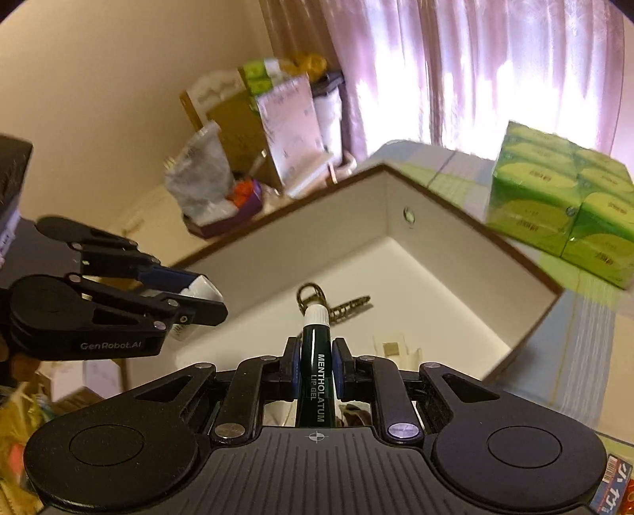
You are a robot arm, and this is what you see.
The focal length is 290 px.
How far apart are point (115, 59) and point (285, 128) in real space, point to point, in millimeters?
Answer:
972
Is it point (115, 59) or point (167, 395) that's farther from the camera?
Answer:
point (115, 59)
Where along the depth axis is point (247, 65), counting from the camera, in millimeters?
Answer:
1103
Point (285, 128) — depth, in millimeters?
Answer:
1068
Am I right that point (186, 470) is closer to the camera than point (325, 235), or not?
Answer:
yep
